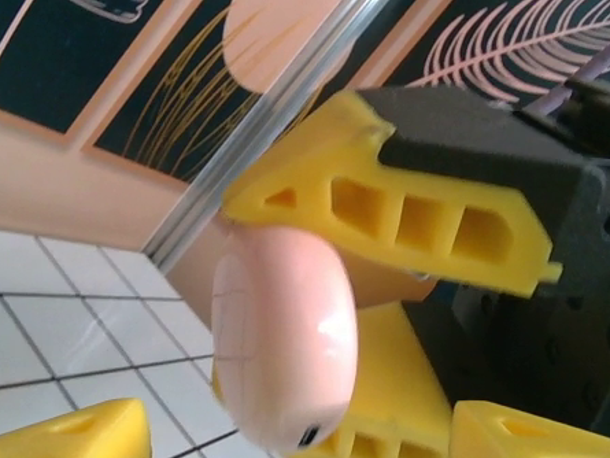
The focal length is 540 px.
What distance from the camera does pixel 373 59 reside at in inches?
30.49

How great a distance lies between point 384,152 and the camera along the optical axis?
98 mm

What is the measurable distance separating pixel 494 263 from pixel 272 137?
28.48 inches

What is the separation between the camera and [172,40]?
1.962ft

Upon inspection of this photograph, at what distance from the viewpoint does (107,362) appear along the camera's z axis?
50.1 centimetres

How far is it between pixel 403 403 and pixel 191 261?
2.387 ft

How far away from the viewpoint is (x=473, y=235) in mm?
106

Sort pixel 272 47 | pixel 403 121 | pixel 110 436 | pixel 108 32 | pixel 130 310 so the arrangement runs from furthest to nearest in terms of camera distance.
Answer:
1. pixel 272 47
2. pixel 130 310
3. pixel 108 32
4. pixel 403 121
5. pixel 110 436

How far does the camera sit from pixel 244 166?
31.92 inches

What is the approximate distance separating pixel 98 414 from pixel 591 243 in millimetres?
89

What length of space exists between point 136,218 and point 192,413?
33.4 cm

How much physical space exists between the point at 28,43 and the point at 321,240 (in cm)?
47.9

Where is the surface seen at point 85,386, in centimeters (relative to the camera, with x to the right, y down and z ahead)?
(-18.5, 13.2, 45.2)

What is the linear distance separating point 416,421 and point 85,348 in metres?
0.434

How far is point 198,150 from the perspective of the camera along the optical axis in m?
0.765

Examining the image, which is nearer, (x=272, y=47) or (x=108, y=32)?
(x=108, y=32)

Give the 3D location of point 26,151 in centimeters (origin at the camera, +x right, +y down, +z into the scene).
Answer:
(-29.0, -8.1, 55.5)

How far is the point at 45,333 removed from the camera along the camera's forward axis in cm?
47.1

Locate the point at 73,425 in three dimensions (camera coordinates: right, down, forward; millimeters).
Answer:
(-36, 30, 83)

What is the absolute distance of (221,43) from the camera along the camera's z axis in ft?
2.153

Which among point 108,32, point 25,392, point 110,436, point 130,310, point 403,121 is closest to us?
point 110,436

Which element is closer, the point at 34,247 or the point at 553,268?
the point at 553,268

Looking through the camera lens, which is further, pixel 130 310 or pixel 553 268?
pixel 130 310
